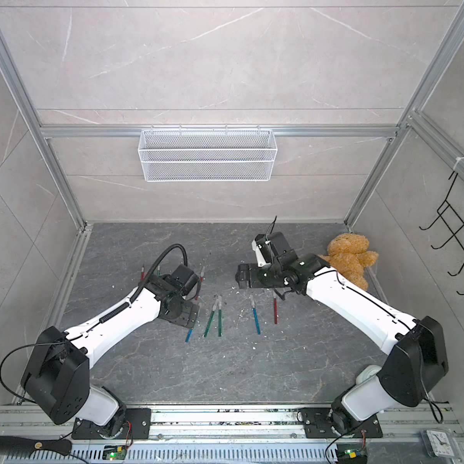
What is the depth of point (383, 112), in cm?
91.2
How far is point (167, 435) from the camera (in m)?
0.743
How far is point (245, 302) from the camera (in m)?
0.989
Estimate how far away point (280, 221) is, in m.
1.266
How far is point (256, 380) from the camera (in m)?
0.825
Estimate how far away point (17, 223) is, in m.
0.858
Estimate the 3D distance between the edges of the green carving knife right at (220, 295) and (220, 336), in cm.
13.8
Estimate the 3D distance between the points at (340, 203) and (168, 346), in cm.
92.1
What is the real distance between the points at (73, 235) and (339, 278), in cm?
110.8
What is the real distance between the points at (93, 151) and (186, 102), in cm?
38.3
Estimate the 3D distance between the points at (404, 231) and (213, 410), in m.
0.854
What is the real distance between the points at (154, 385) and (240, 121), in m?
0.866
